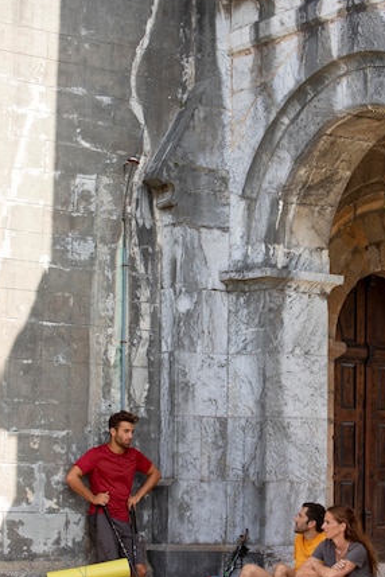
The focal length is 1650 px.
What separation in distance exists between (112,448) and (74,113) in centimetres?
251

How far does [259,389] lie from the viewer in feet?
40.8

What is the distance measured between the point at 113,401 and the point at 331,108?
270cm

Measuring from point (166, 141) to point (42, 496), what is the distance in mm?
2895

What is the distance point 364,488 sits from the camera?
1537cm

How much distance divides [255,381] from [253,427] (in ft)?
1.13

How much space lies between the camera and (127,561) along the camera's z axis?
11673 millimetres

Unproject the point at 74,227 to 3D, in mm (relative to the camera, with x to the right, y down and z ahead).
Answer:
(-874, -450, 12232)

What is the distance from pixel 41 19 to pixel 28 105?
2.19ft

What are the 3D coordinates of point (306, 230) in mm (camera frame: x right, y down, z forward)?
(874, -444, 12633)

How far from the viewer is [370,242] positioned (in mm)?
15164

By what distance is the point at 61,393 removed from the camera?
12.0 m

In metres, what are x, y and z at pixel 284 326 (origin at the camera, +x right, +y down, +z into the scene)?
(0.70, 0.28, 12.42)

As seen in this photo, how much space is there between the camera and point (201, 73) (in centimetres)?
1295

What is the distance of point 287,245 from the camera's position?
41.2 feet

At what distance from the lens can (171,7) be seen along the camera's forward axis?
509 inches

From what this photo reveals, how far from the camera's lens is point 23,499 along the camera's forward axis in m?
11.8

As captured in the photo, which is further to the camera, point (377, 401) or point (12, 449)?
point (377, 401)

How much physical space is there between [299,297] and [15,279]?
2194 millimetres

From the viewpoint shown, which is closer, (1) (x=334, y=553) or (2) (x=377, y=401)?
(1) (x=334, y=553)
